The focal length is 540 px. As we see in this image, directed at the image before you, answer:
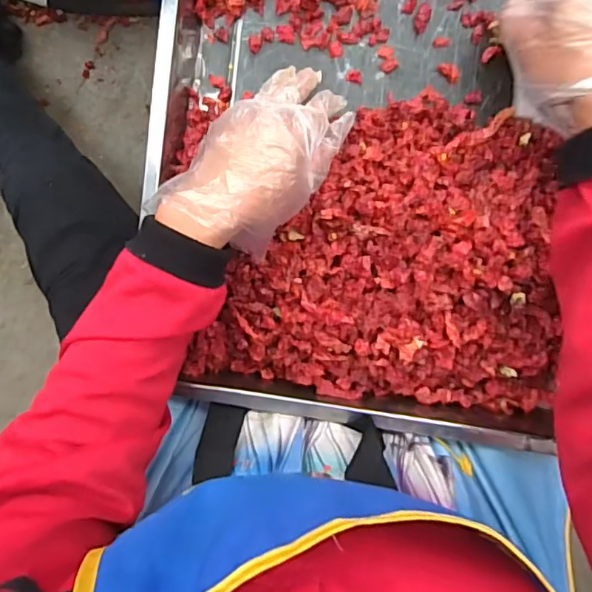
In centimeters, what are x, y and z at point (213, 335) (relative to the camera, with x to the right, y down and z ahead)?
(-7.2, 3.2, 45.4)

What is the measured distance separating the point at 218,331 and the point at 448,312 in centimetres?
18.4

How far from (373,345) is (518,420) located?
0.140 m

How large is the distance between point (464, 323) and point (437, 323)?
0.023 m

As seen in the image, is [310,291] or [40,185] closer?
[310,291]

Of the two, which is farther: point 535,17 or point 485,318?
point 485,318

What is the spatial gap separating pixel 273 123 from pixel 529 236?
21.3cm

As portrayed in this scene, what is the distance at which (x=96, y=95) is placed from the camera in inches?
31.53

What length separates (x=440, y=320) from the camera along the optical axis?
44.2 cm

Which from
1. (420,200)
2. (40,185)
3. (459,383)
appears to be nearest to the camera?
(420,200)

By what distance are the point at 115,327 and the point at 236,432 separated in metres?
0.144

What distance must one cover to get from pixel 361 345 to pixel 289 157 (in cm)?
16.0

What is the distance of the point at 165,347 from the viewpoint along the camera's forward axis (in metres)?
0.360

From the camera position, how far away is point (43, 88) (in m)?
0.789

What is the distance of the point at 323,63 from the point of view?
0.448m

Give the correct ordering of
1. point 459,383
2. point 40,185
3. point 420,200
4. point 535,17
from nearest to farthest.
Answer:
point 535,17 < point 420,200 < point 459,383 < point 40,185

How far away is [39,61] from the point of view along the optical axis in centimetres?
78.9

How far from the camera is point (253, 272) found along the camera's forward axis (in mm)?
436

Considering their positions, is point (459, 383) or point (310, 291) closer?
point (310, 291)

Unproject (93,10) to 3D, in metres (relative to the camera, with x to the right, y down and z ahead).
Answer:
(-0.321, -0.452, 0.775)

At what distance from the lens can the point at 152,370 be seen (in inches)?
14.04

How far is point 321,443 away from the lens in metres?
0.427

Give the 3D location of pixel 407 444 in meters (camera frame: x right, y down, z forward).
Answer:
(0.083, 0.113, 0.450)
